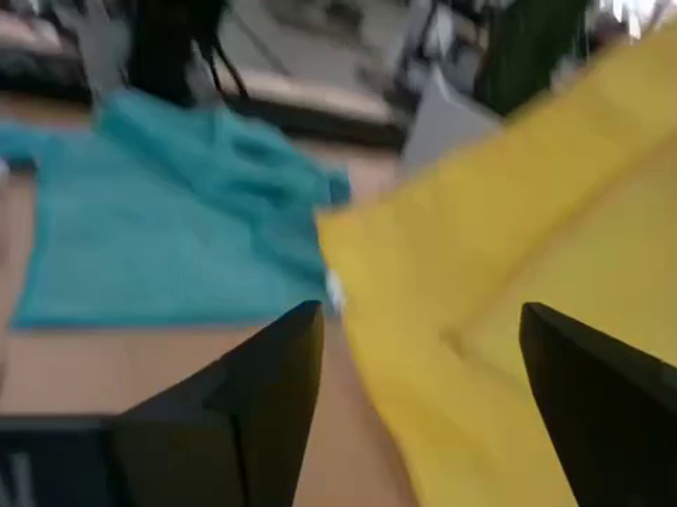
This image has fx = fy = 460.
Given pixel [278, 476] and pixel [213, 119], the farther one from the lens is pixel [213, 119].
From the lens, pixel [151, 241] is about 30.5 cm away.
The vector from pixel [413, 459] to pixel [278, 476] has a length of 19.0 cm.
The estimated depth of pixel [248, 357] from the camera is 7.8 cm.
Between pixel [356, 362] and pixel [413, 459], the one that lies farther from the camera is pixel [356, 362].
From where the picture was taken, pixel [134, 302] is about 26.4 cm away.
